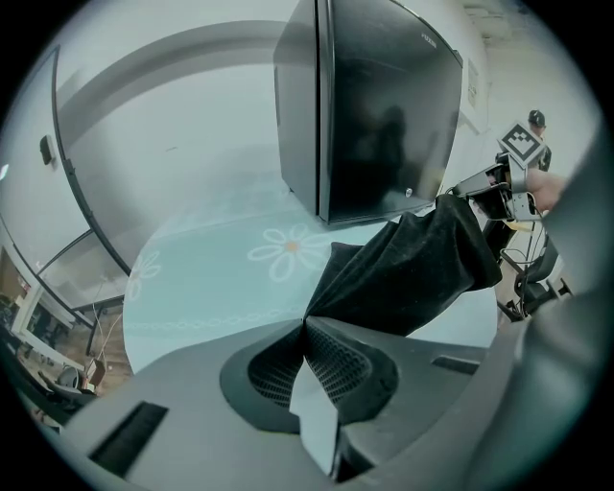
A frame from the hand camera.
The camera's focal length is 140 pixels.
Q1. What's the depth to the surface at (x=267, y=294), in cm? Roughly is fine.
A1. Depth: 20 cm.

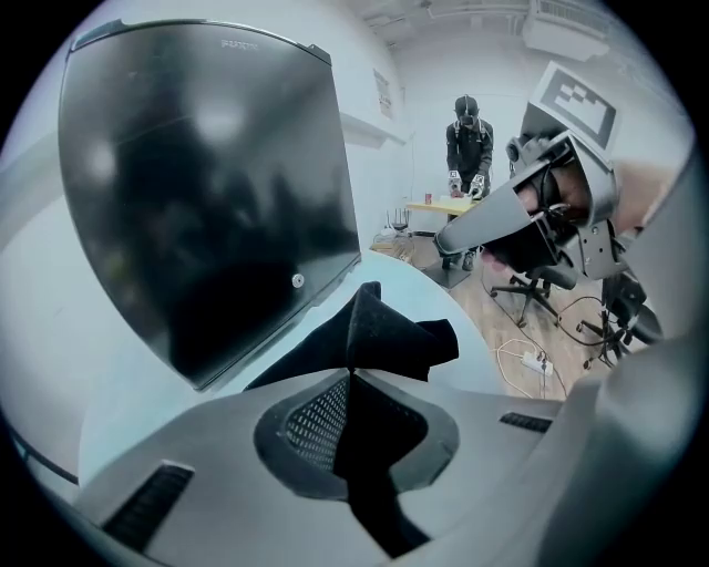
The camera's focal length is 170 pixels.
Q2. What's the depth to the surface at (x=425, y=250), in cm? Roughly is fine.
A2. Depth: 220 cm.

